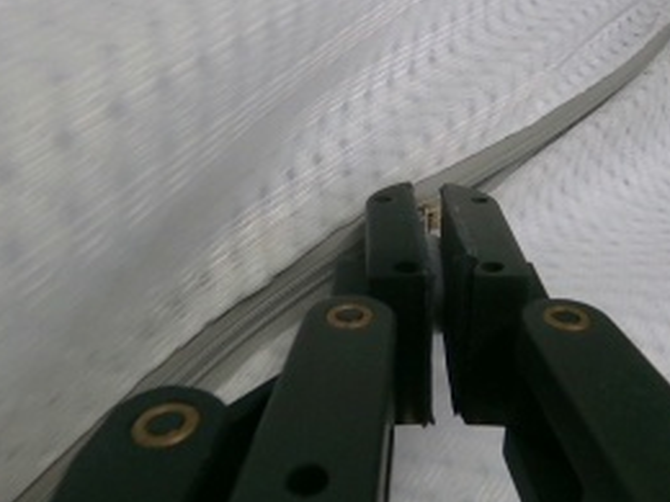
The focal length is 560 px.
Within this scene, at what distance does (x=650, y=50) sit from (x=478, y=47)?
0.07 metres

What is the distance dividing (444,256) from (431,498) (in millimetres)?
43

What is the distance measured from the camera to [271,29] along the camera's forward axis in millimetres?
121

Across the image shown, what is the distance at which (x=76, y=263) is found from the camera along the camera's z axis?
10.0cm

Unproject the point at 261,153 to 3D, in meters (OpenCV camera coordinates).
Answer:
(-0.015, -0.021, 0.120)

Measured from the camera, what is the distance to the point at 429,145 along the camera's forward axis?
5.06 inches

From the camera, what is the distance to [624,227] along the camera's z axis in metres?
0.15

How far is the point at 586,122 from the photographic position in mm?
155

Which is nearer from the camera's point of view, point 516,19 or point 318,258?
point 318,258

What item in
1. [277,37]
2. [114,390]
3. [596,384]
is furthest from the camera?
[277,37]

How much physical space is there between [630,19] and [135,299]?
17.3cm

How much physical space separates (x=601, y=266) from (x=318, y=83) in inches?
3.32

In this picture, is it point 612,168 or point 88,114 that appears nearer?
point 88,114

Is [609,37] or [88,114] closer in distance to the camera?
[88,114]

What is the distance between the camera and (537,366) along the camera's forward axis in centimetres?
6.6

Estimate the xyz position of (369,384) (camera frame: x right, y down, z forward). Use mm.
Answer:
(4, 15, 63)

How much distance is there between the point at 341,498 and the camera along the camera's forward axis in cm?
4.9

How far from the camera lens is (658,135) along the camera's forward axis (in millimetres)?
164

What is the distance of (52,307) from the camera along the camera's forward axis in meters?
0.10

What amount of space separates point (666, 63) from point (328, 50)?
0.376ft

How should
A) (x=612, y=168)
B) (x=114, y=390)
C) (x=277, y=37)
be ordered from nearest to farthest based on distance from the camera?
(x=114, y=390)
(x=277, y=37)
(x=612, y=168)

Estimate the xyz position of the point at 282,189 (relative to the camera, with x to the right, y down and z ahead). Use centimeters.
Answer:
(-1.0, -1.3, 11.6)
